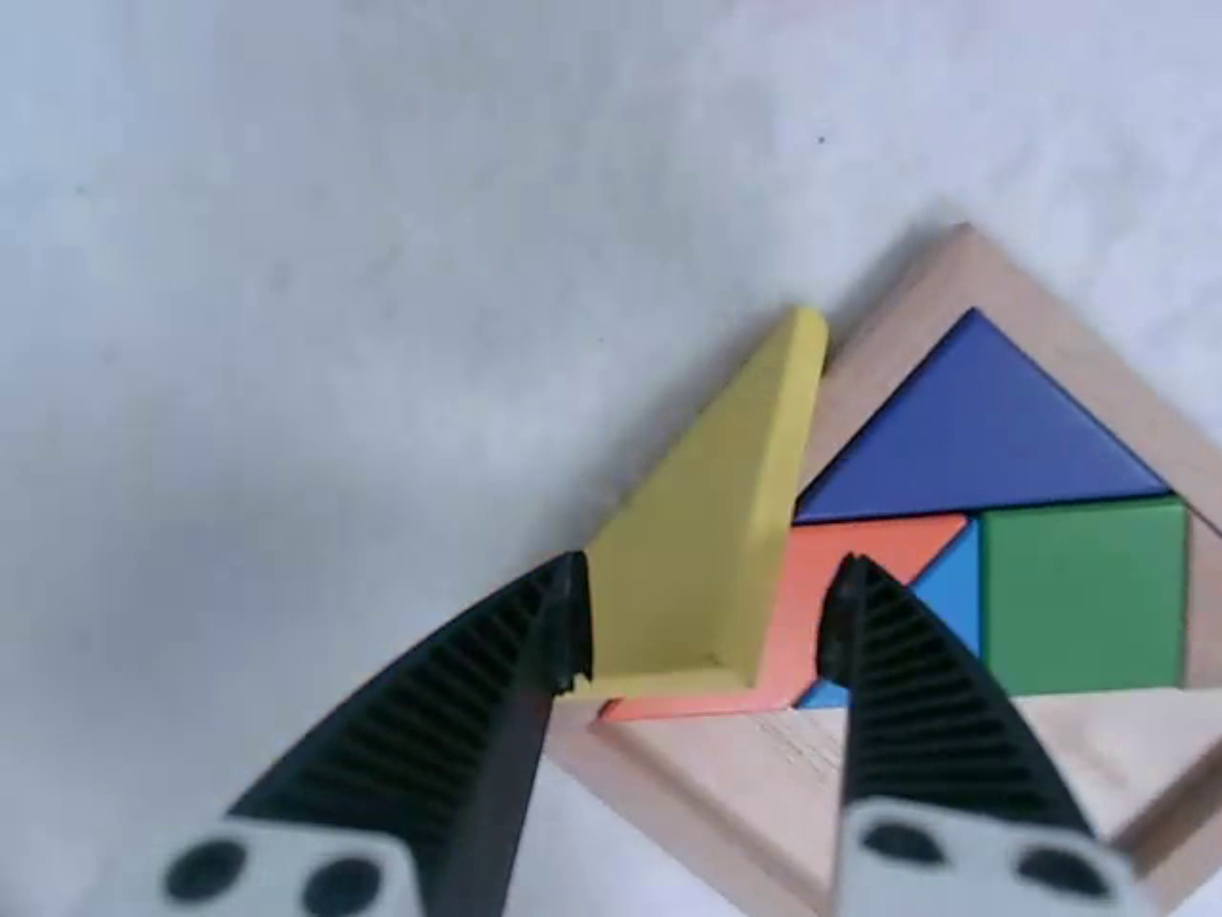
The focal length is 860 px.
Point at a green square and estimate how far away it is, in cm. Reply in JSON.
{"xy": [1083, 581], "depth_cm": 16.3}
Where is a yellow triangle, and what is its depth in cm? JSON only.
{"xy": [684, 564], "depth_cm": 13.8}
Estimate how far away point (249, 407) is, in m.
0.16
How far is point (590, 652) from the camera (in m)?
0.13
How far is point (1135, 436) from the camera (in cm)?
15.8
